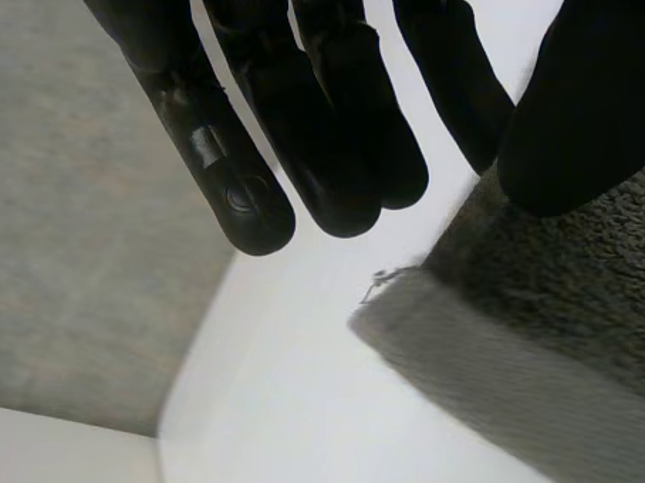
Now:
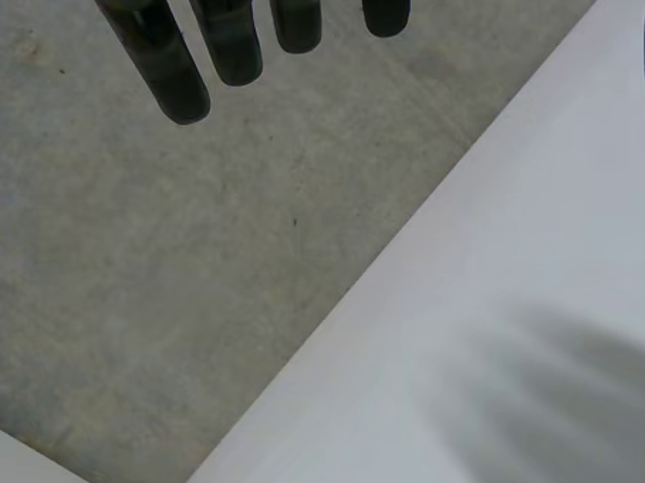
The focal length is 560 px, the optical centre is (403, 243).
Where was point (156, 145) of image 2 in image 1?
[19, 60]
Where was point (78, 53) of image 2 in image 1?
out of view
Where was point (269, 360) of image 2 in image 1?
[214, 260]
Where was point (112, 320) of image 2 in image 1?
[37, 260]
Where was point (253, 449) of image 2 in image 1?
[230, 341]
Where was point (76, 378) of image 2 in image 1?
[19, 328]
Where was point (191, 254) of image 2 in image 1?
[99, 173]
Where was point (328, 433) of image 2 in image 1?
[305, 299]
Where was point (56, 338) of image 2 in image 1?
out of view
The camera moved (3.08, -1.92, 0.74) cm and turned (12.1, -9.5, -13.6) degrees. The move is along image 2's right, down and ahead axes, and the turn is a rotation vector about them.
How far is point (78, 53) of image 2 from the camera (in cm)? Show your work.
Match in image 1: out of view, so can't triangulate
Depth ≈ 55.3 cm
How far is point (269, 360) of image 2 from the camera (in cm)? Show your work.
Match in image 1: (214, 260)
Lens distortion: small
Without the rotation = (214, 260) rotated by (-12.1, 9.5, 13.6) degrees = (297, 343)
Disparity in x = 297 - 269 = 28 px
Pixels from centre = 297 - 403 = -106 px
Depth = (focal length × move right - pixels from centre × move ahead) / disparity = (560 × 3.08 - (-106) × 0.74) / 28 = (1724.8 - (-78.44)) / 28 = 1803.24 / 28 = 64.4 cm
